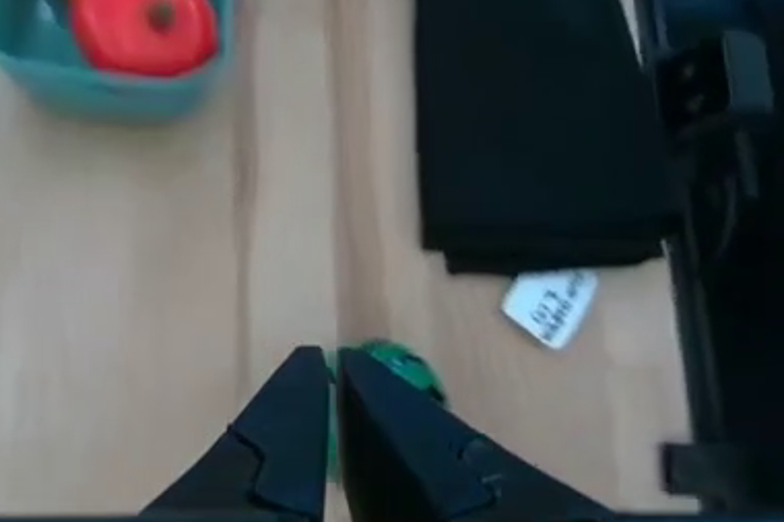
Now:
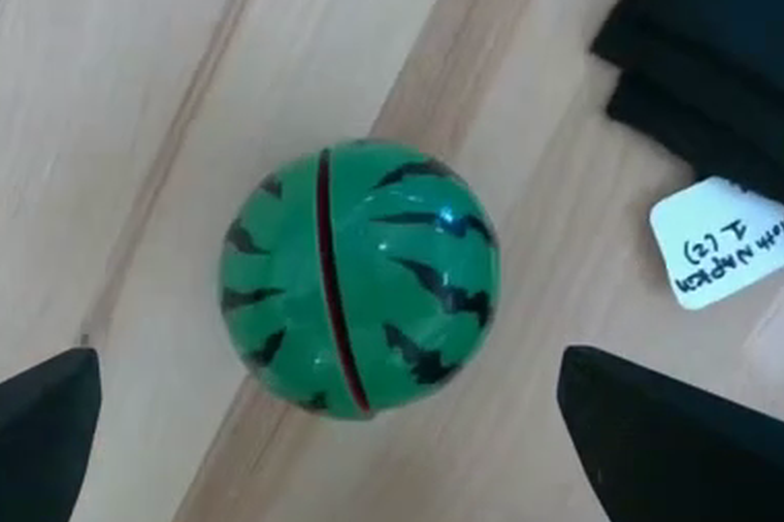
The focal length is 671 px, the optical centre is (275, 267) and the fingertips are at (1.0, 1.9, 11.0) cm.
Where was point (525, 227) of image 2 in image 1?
[446, 351]
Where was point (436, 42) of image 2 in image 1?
[345, 280]
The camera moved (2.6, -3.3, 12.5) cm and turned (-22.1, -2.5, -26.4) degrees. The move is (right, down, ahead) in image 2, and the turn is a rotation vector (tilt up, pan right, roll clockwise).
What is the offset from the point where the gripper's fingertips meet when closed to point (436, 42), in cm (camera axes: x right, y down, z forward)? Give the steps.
Match in image 1: (345, 280)
Lens distortion: small, but there's too little parallax to triangulate reliably
Depth by eye ≈ 16.8 cm
Right of the camera = (x - centre x) * depth / focal length = (436 - 275) * 16.8 / 671 = 4.0 cm
Down from the camera = (y - centre y) * depth / focal length = (42 - 267) * 16.8 / 671 = -5.6 cm
Offset = (right, down, depth) - fingertips = (4.0, -5.6, 16.8) - (1.0, 1.9, 11.0) = (3.0, -7.5, 5.8) cm
Would the fingertips close on that exact spot? no
